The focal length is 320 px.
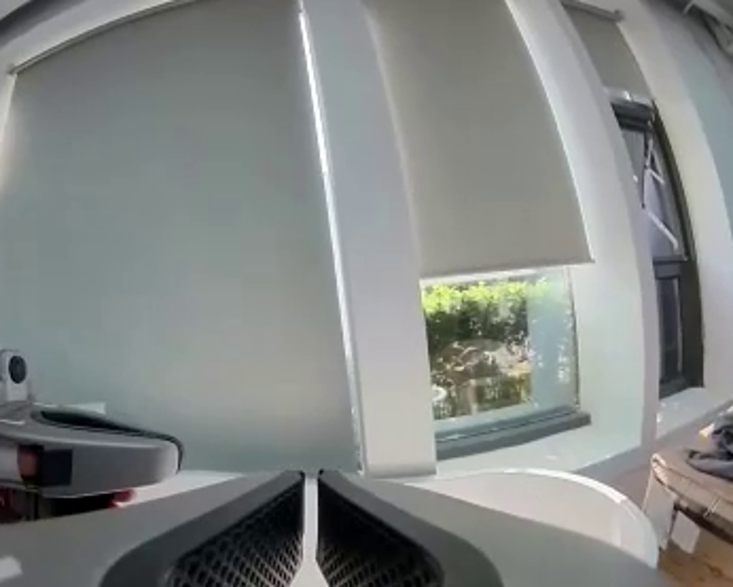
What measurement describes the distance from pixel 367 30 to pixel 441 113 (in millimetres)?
389

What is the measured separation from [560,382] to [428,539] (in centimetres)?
154.1

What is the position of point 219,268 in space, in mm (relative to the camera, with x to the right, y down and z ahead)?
(-478, -90, 983)

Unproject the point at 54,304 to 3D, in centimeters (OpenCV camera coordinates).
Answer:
(-116.8, 1.6, 87.9)

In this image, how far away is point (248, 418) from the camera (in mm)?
955

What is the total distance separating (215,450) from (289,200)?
88.5 centimetres

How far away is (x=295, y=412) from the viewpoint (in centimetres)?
97.9

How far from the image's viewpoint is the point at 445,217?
108.8 centimetres

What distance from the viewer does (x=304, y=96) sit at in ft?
3.513

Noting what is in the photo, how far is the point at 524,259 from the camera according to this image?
1.116 meters

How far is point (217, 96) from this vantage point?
1.027 metres

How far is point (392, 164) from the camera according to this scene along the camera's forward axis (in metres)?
0.920

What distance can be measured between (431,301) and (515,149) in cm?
66.7

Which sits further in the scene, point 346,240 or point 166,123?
point 166,123

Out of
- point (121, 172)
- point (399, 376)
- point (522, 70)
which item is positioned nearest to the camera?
point (399, 376)

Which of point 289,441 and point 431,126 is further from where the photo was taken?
point 431,126

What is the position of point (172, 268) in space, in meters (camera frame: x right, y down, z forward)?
(-0.645, -0.096, 0.960)

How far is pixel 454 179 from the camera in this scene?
110.4cm

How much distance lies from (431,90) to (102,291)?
1.411 metres

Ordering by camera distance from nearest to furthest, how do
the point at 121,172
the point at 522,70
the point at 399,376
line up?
the point at 399,376 < the point at 121,172 < the point at 522,70

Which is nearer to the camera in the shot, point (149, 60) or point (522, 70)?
point (149, 60)

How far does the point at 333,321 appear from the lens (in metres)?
1.022

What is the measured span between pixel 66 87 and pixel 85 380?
130.3 cm
